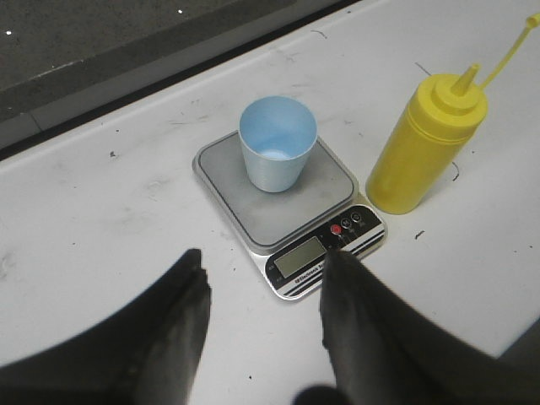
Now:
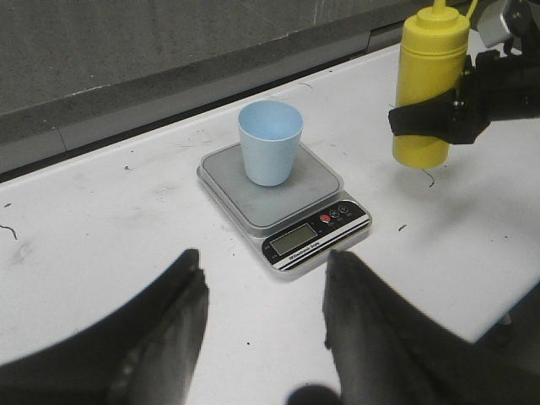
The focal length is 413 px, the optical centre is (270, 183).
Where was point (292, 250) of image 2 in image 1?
[298, 271]
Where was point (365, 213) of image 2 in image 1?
[381, 222]
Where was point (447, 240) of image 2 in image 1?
[467, 252]
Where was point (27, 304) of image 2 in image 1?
[16, 330]
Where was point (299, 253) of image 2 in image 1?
[305, 275]
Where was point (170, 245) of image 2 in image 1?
[164, 258]
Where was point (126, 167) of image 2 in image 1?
[112, 153]
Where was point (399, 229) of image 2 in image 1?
[416, 237]
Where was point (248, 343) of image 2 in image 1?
[250, 377]
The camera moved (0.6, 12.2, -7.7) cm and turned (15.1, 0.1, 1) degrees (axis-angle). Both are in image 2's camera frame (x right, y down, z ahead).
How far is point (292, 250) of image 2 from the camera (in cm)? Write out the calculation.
In image 1: (298, 271)
Lens distortion: small
Corrected for the turn = (298, 271) rotated by (-15.1, -0.1, -1) degrees = (303, 394)
Parallax in y = 394 - 250 = 144 px
Pixels from centre = 394 - 183 = 211 px
Depth = (focal length * move down - pixels from centre * move ahead) / parallax = (413 * 12.2 - 211 * (-7.7)) / 144 = (5038.6 - (-1624.7)) / 144 = 6663.3 / 144 = 46.3 cm
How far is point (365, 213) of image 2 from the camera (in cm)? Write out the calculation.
In image 1: (381, 222)
Lens distortion: small
Corrected for the turn = (381, 222) rotated by (-15.1, -0.1, -1) degrees = (389, 335)
Parallax in y = 335 - 213 = 122 px
Pixels from centre = 335 - 183 = 152 px
Depth = (focal length * move down - pixels from centre * move ahead) / parallax = (413 * 12.2 - 152 * (-7.7)) / 122 = (5038.6 - (-1170.4)) / 122 = 6209 / 122 = 50.9 cm
